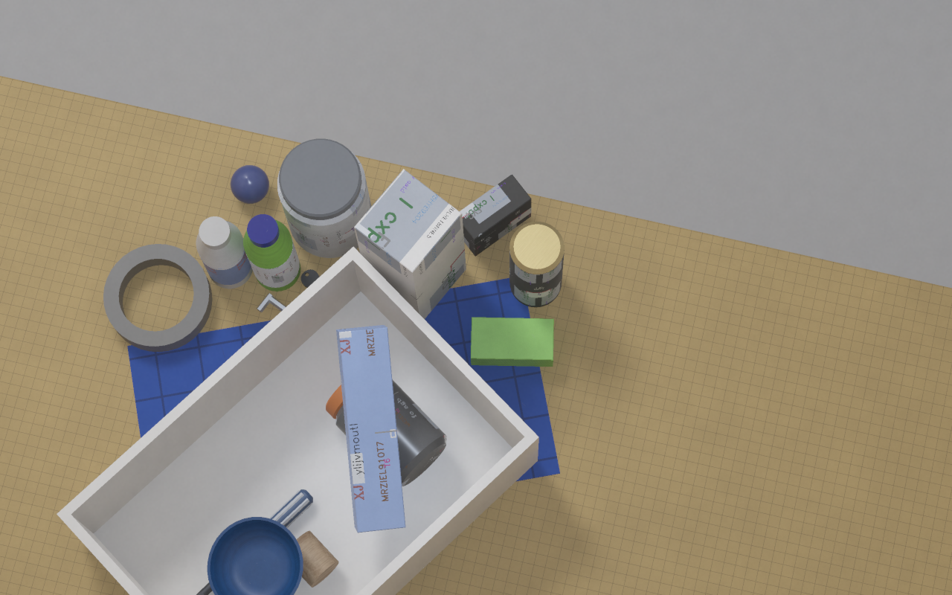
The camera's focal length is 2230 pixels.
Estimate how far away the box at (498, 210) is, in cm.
226.0
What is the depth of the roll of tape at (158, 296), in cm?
225.1
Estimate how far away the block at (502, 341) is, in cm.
225.8
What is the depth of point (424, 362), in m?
2.254
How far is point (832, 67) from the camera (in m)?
3.234
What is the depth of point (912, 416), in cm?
223.6
